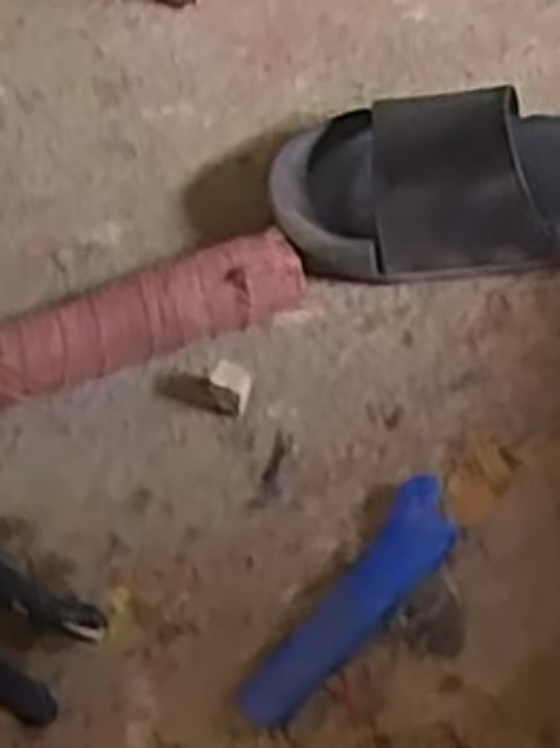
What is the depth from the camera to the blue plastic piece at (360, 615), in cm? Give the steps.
Opposite edges: (442, 486), (254, 725)
Real size across the view: about 13.0 cm
Apparent size = sqrt((442 - 254)^2 + (725 - 486)^2) = 304 px
Focal length: about 1340 px
Distance = focal length * real size / apparent size = 1340 * 13.0 / 304 = 57.3 cm
